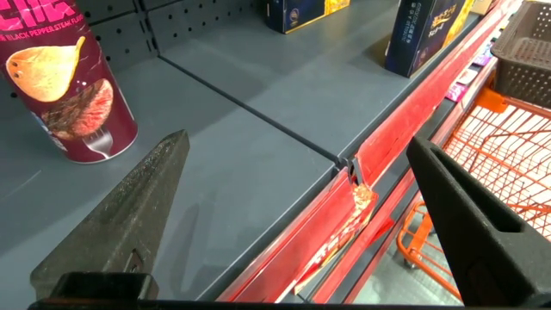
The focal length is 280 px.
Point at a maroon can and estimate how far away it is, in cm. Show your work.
Pixel: (56, 70)
Opposite edges: (22, 97), (102, 54)
Span in pixels = sqrt((102 - 22)^2 + (97 - 54)^2) = 91 px
True span ≈ 6.2 cm
Distance = focal length * true span / span in pixels = 280 * 6.2 / 91 = 19.1 cm
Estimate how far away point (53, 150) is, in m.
0.257
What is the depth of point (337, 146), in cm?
25.5
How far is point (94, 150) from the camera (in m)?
0.237
